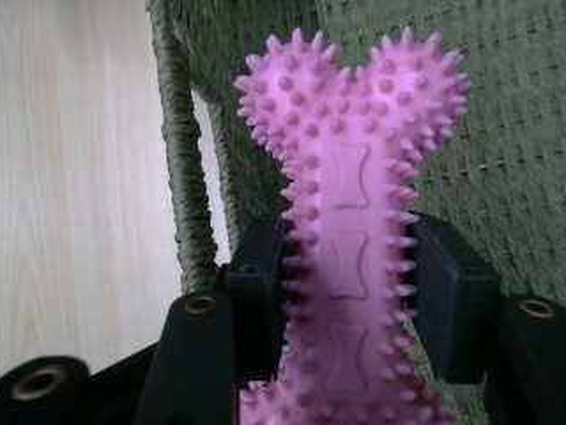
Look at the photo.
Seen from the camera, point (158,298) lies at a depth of 25 cm.
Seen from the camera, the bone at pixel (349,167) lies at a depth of 7 cm.
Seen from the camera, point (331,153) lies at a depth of 7 cm.
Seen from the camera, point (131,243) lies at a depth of 26 cm.
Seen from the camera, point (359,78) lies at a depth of 8 cm.
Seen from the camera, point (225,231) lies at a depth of 25 cm.
